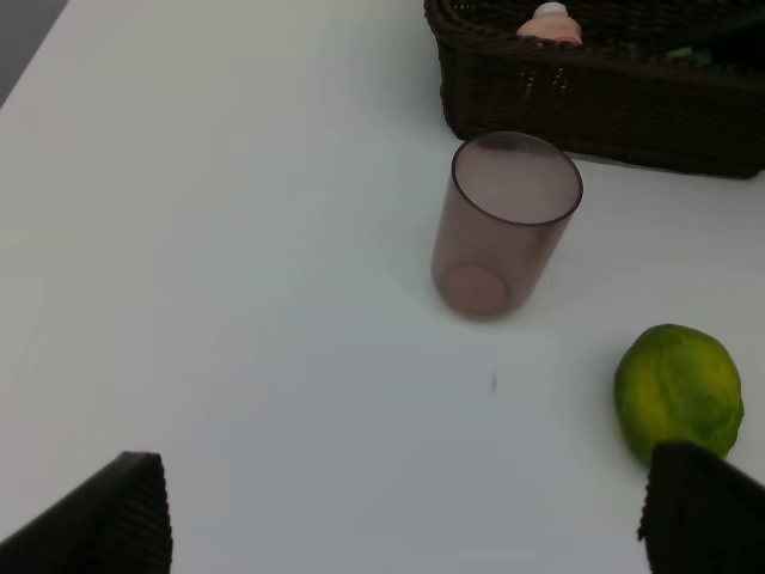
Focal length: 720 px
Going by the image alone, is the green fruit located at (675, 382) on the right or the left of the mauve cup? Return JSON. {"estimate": "right"}
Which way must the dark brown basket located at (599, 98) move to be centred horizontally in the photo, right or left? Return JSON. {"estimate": "left"}
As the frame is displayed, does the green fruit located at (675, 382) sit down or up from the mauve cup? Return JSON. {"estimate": "down"}
